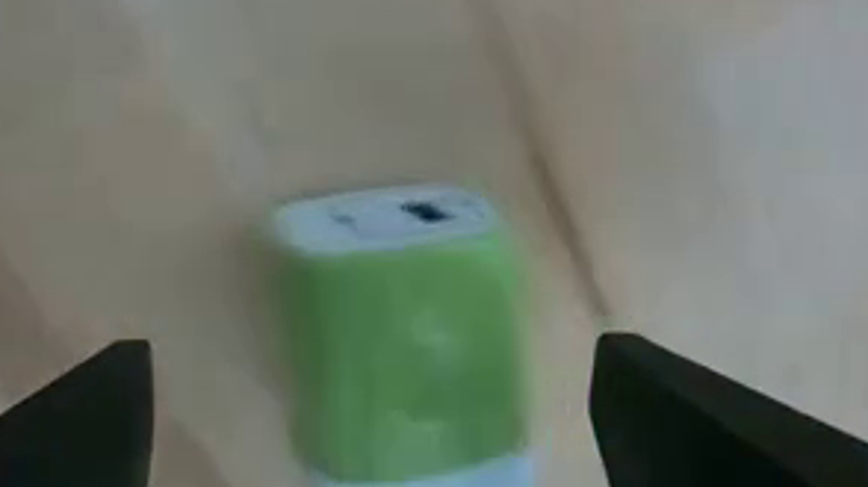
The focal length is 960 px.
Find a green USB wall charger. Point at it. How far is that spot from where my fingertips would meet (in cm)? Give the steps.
Where the fingertips would meet: at (401, 397), depth ≈ 10.9 cm
Green USB wall charger: at (405, 296), depth ≈ 11.6 cm
Forward = object depth - fingertip depth = 11.6 - 10.9 = 0.7 cm
Right of the fingertips ≈ 0.1 cm
Down from the fingertips ≈ -1.1 cm
Total distance = √(forward² + right² + down²) = √(0.7² + 0.1² + (-1.1)²) = 1.3 cm
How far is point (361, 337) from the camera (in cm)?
11.7
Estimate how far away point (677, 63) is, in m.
0.131
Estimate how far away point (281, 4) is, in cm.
12.6
